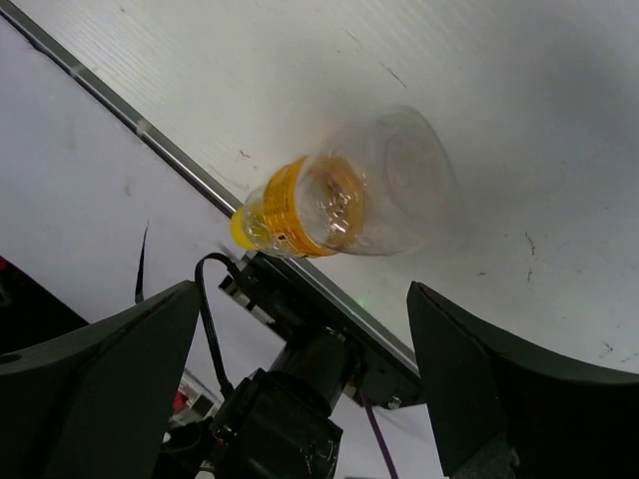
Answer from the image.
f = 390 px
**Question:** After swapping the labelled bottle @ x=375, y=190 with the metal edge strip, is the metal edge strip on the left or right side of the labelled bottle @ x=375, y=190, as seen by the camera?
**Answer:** Right

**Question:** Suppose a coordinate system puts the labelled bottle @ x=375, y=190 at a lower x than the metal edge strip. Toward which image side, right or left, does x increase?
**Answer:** Left

